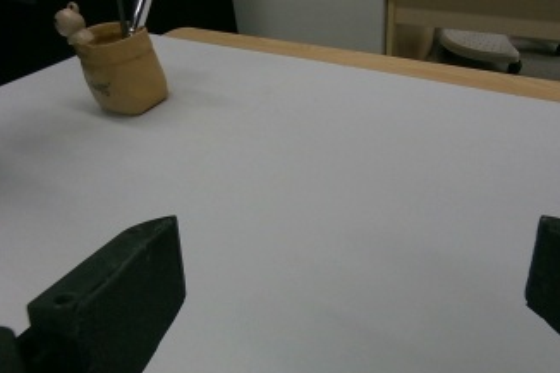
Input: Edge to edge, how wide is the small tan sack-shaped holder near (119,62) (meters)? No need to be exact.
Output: 0.08
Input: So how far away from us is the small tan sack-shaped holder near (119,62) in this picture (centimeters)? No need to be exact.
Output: 37
